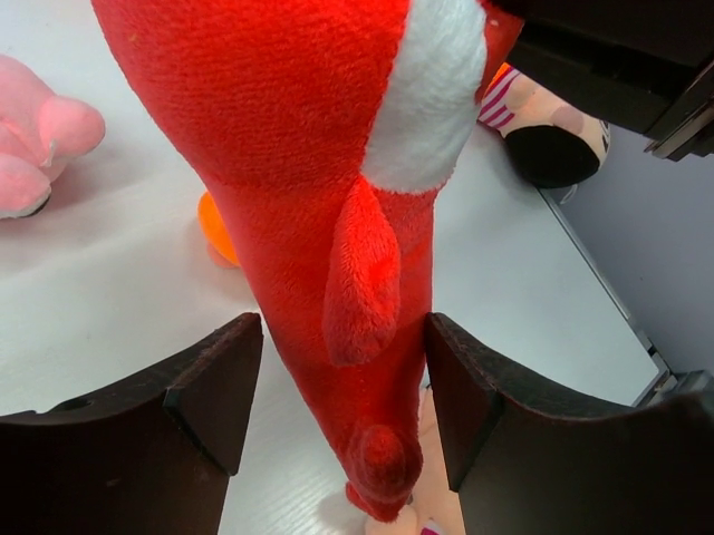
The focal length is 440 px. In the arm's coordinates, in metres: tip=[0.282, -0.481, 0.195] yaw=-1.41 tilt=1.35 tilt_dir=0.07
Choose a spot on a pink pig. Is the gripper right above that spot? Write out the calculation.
Pink pig: at (48, 128)
Going straight down, the gripper lands at: (343, 321)
Offset right in the picture ~ -0.141 m
Offset up in the picture ~ 0.131 m
Picture right, in the arm's axes = (cos(yaw), sin(yaw)) = (cos(-1.41), sin(-1.41)) = (0.160, -0.987)
Picture up, in the arm's axes = (-sin(yaw), cos(yaw)) = (0.987, 0.160)
Move = offset right * picture right + offset up * picture up = -0.141 * (0.160, -0.987) + 0.131 * (0.987, 0.160) = (0.107, 0.160) m
Goal = tip + move = (0.282, -0.481) + (0.107, 0.160) = (0.389, -0.321) m
Length of the move = sqrt(0.107**2 + 0.160**2) = 0.192 m
Lined up (within 0.02 m)? 0.192 >= 0.02, so no
